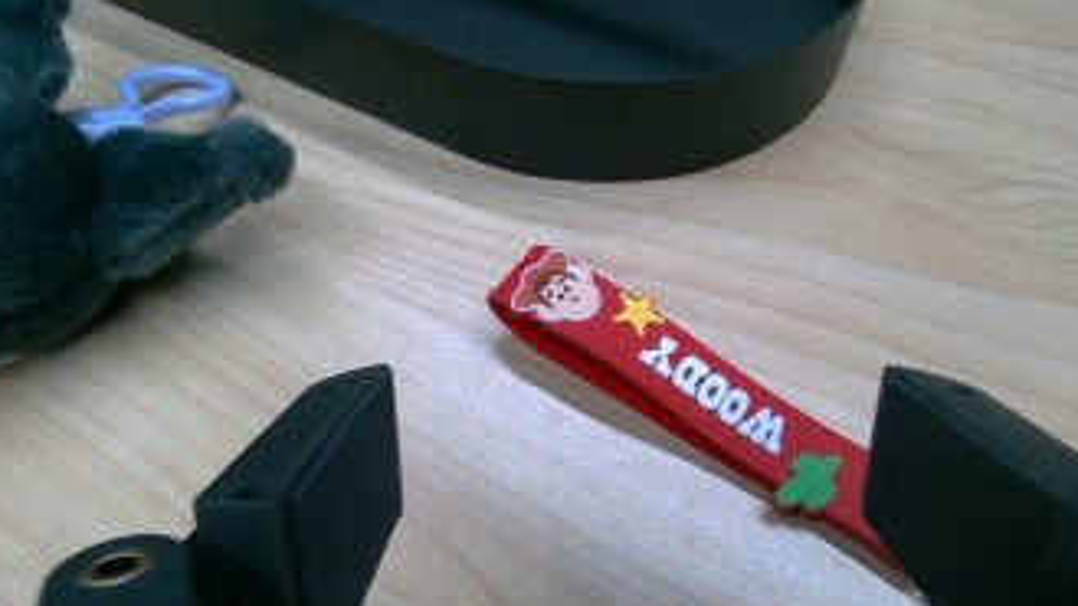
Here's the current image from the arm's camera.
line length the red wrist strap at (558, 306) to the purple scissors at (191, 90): 0.136m
